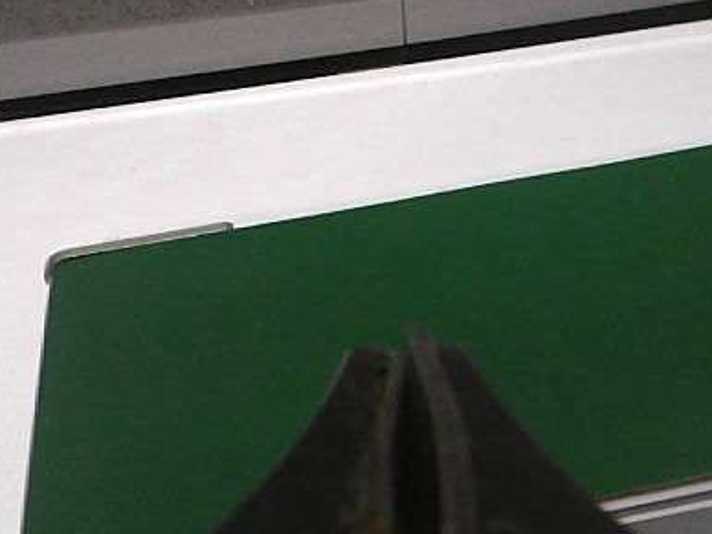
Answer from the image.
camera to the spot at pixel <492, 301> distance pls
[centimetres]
~35.2 centimetres
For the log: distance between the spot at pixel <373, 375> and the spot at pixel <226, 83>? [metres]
~0.484 metres
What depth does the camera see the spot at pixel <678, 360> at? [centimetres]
~32.6 centimetres
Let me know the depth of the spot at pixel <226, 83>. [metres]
~0.565 metres
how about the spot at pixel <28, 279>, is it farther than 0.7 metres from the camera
no
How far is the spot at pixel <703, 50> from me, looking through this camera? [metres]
~0.540 metres
